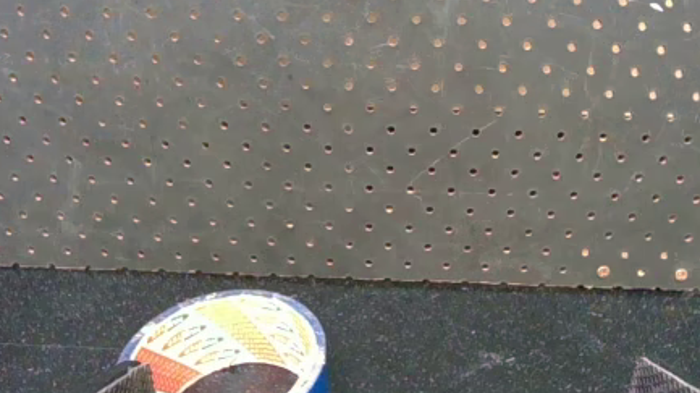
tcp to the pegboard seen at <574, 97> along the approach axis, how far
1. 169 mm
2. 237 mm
2
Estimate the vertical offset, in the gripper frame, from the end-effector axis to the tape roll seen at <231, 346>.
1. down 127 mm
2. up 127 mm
1
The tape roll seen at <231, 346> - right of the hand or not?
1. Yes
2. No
2
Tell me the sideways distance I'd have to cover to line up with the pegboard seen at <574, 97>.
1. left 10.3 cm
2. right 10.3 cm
2
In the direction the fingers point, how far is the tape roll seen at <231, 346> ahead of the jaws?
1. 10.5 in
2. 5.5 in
2
